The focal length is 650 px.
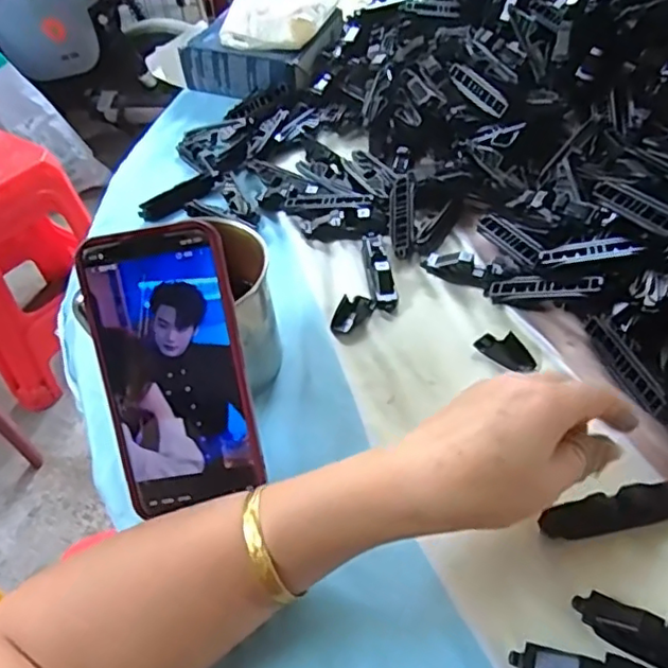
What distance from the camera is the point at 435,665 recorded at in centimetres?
30.2

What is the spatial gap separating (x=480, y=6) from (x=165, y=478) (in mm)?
549

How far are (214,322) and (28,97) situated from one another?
201.5 centimetres

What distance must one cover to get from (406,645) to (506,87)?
0.48 m

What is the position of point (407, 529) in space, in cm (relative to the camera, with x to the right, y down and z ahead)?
(3.2, 8.4, 27.9)

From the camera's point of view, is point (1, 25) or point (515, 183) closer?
point (515, 183)

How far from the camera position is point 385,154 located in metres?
0.60

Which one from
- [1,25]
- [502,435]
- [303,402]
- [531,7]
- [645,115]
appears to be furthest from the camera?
[1,25]

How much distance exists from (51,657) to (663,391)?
1.123ft

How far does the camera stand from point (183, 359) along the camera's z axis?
350mm

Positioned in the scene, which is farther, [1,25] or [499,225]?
[1,25]

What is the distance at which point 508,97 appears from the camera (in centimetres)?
58.8

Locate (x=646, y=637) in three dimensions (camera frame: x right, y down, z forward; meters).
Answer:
(0.141, 0.137, 0.292)

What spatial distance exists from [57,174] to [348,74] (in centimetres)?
100.2

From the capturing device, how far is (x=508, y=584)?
1.062 feet

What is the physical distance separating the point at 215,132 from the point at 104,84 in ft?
6.16

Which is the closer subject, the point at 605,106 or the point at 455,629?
the point at 455,629

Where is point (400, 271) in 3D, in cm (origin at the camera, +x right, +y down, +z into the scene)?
(5.2, -4.9, 50.7)

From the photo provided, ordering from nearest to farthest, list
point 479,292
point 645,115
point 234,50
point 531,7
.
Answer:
point 479,292, point 645,115, point 531,7, point 234,50

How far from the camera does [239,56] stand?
69.3 centimetres

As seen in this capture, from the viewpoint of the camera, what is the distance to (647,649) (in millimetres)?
292

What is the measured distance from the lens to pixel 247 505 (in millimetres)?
303

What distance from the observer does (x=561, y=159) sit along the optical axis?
541mm
